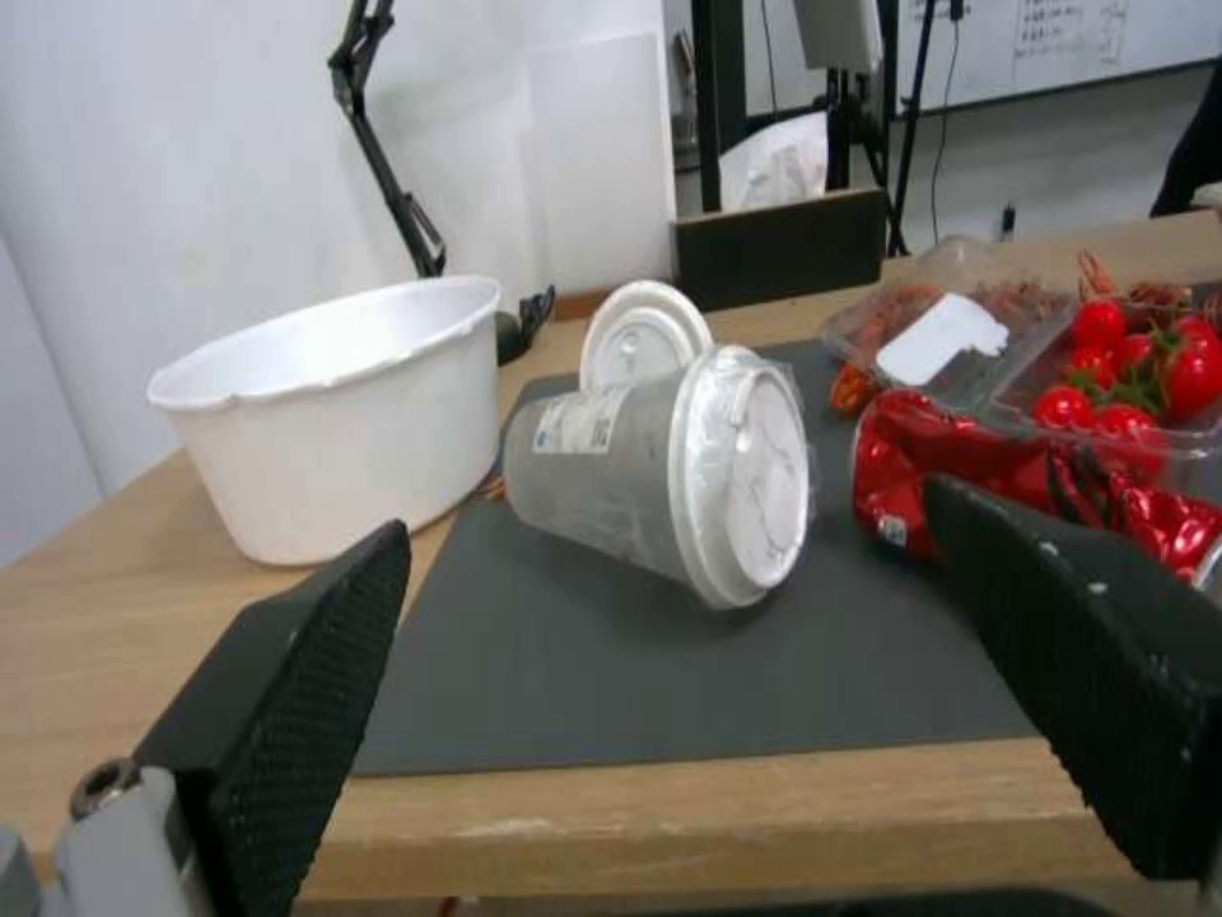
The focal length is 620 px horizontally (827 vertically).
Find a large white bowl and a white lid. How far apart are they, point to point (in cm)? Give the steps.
Large white bowl: pixel (337, 418), depth ≈ 33.4 cm
White lid: pixel (647, 333), depth ≈ 37.4 cm
Gap in the image plane ≈ 17.4 cm
Depth gap = 37.4 - 33.4 = 4.0 cm
Total distance = sqrt(gap in the image plane^2 + depth gap^2) = sqrt(17.4^2 + 4.0^2) = 17.9 cm
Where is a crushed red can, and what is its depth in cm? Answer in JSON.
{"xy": [910, 441], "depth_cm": 26.9}
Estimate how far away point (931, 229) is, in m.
2.584
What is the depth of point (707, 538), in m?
0.240
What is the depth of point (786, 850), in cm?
19.1
